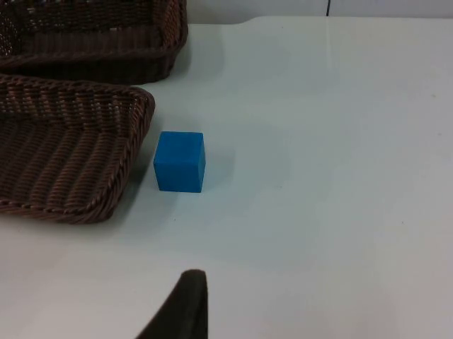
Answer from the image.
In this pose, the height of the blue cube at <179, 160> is 2.0 inches.
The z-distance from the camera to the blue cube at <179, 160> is 18.2 inches.
